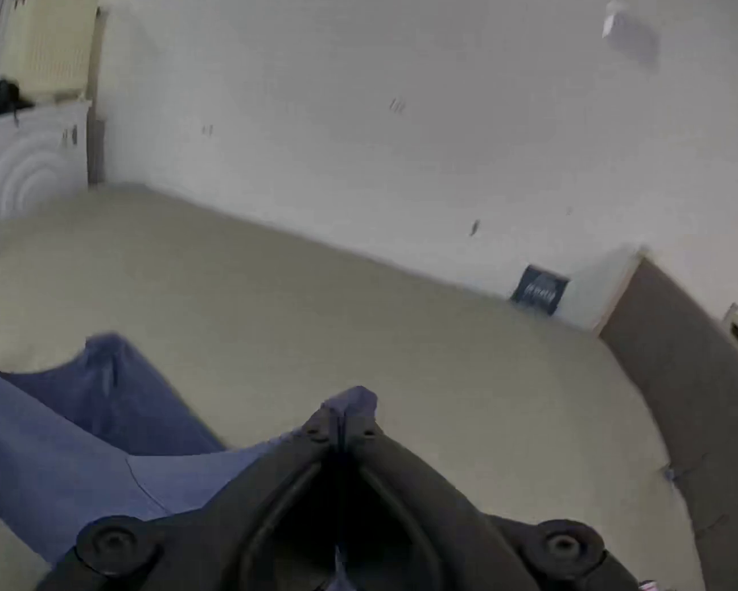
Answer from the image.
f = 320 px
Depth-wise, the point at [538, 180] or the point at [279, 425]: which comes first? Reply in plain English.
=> Comparing the point at [538, 180] with the point at [279, 425], the nearer to the camera is the point at [279, 425].
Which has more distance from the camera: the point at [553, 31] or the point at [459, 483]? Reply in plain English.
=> When the point at [459, 483] and the point at [553, 31] are compared by camera distance, the farther is the point at [553, 31].
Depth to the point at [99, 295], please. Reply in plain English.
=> The picture puts the point at [99, 295] at a depth of 52.9 cm.
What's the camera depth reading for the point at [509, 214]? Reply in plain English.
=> The distance between the lens and the point at [509, 214] is 94.2 cm.
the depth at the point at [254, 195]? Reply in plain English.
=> The picture puts the point at [254, 195] at a depth of 103.8 cm.
